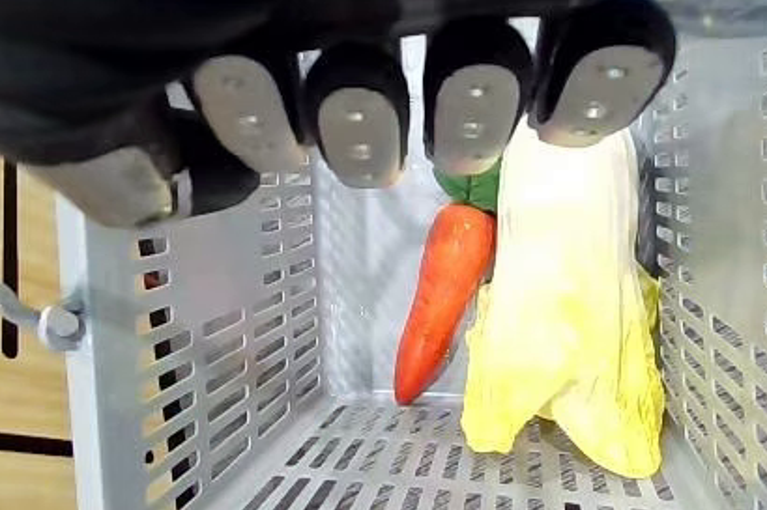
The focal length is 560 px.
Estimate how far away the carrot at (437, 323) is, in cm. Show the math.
Actual size ≈ 12.0 cm
Endpoints: (416, 397), (470, 208)
Size in the image = √((470 - 416)² + (397 - 208)²) = 197 px
Depth = focal length · actual size / size in the image = 560 · 12.0 / 197 = 34.1 cm
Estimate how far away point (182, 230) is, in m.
0.252
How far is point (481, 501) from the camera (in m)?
0.256
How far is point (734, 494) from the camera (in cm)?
20.7
